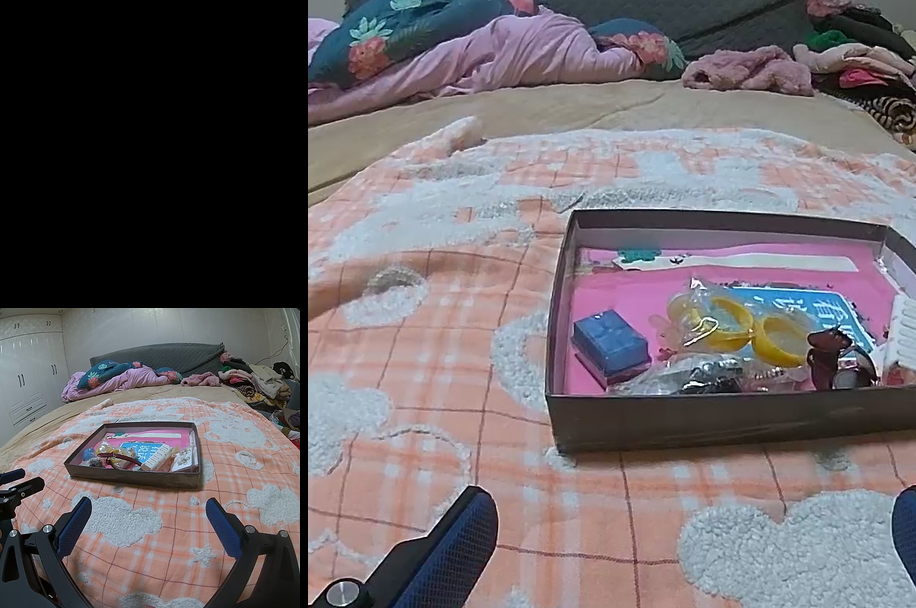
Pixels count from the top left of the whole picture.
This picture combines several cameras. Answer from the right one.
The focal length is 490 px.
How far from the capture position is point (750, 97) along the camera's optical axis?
1.25 m

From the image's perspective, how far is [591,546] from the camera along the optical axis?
19.9 centimetres

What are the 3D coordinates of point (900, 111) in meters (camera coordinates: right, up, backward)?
(0.970, 0.716, -1.396)

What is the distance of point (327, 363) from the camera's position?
1.021 ft

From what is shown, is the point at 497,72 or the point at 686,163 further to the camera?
the point at 497,72

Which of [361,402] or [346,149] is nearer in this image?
[361,402]

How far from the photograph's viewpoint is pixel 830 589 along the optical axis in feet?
0.57

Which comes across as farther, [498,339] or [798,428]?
[498,339]

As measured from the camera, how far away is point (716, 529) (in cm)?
20.4

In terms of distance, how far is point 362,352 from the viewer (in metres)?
0.32

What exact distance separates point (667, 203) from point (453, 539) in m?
0.48

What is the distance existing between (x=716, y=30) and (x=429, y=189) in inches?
67.47

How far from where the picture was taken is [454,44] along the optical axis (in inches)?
51.36

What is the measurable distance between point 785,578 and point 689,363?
0.389 feet

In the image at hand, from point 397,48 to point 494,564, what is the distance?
1499 mm

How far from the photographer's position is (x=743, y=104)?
3.746 feet

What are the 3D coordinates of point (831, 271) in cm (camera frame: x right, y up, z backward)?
(19.6, 3.3, -40.7)
